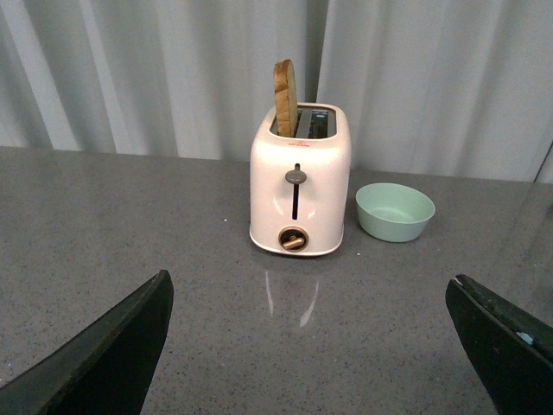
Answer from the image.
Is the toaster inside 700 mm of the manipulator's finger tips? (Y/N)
Y

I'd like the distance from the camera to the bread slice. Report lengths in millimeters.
around 432 mm

